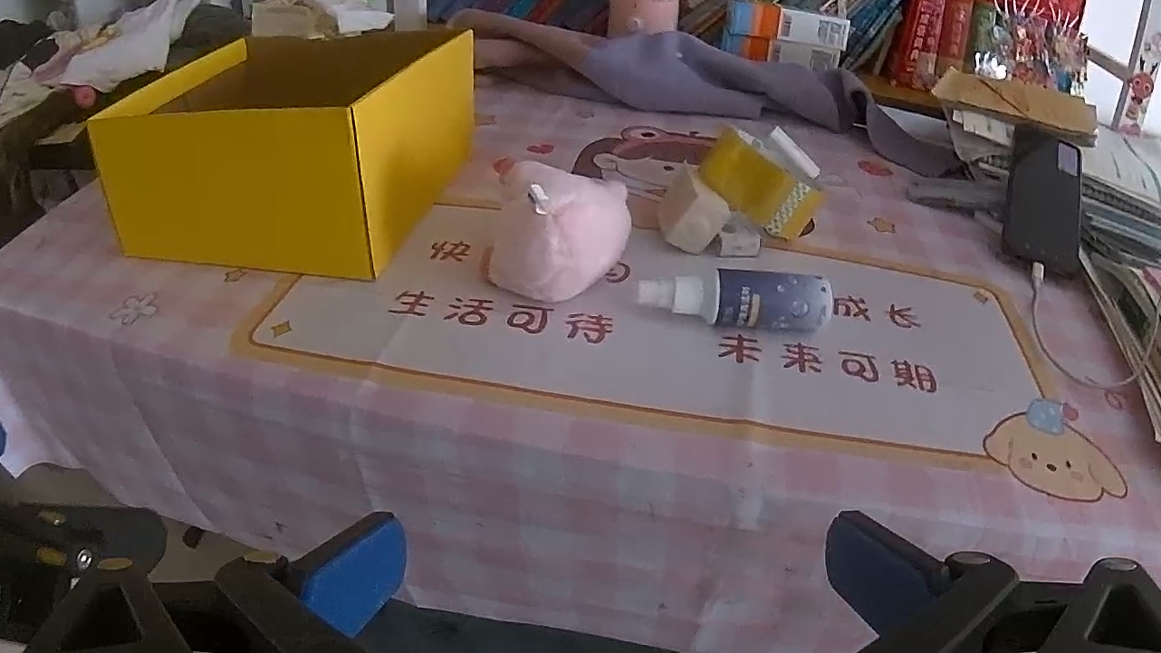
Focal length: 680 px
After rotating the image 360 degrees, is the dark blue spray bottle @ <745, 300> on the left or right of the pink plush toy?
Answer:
Right
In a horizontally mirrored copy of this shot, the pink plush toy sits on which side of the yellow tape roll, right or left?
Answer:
Right
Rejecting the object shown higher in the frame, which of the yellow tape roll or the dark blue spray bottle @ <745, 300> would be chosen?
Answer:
The dark blue spray bottle
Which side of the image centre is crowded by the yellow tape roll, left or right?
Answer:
Right
